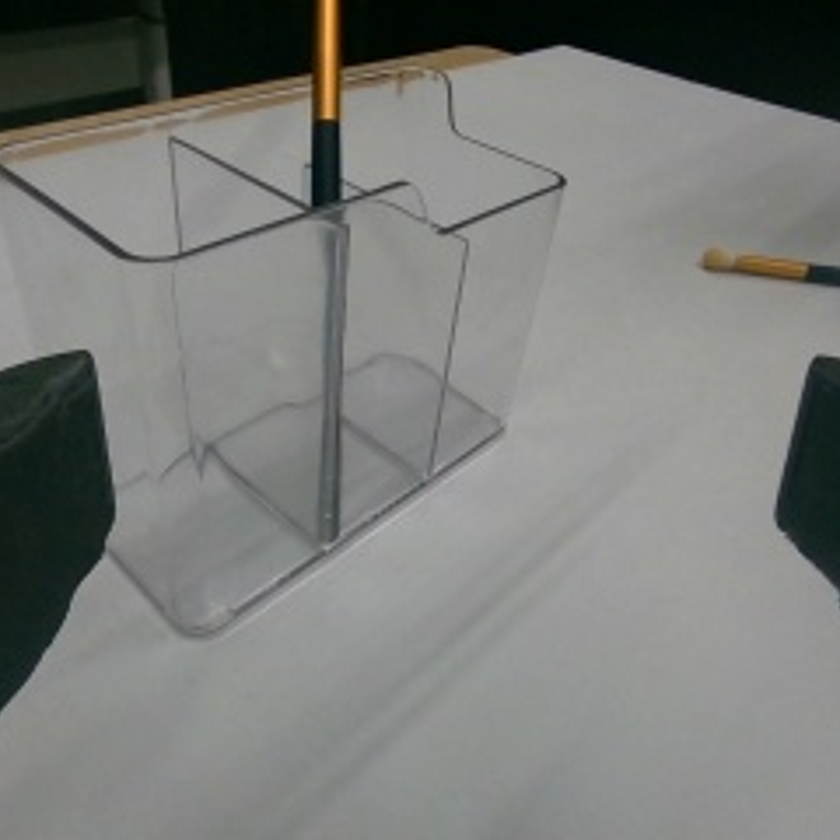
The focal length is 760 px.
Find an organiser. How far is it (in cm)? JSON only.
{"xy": [302, 334], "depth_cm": 15.2}
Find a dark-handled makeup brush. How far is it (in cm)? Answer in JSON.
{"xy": [764, 267], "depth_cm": 35.7}
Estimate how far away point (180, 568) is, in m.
0.167
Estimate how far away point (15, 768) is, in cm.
15.5
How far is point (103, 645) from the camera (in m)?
0.180
